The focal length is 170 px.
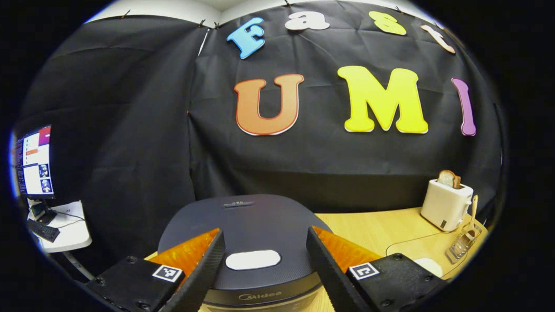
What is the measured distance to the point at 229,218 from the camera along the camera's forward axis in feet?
0.711

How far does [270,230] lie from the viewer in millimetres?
184

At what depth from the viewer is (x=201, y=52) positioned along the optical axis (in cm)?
79.1

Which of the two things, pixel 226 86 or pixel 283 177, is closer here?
pixel 283 177

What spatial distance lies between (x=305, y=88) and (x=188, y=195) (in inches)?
32.18

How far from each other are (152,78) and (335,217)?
1110 mm

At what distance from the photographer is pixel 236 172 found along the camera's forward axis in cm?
70.2

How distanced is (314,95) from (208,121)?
1.691ft

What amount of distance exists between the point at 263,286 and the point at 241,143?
64.7 cm

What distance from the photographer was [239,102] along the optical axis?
722mm

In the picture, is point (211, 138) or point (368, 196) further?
point (211, 138)

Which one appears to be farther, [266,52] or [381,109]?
[266,52]

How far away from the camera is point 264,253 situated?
138mm

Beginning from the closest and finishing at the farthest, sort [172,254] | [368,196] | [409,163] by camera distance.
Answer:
1. [172,254]
2. [409,163]
3. [368,196]

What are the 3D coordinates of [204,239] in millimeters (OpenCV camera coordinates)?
(-65, 84, 118)

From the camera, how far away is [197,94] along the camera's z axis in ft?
2.547

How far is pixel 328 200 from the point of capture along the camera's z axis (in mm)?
585

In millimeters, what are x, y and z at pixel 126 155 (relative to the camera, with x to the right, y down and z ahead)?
(-672, -15, 509)

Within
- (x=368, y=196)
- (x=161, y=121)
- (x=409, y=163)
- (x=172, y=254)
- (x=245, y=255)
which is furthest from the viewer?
(x=161, y=121)

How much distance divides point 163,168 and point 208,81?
579 mm

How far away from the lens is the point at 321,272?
0.087 meters

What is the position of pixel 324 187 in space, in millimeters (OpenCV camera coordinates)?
(175, 128, 578)

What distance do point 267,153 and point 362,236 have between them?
19.05 inches
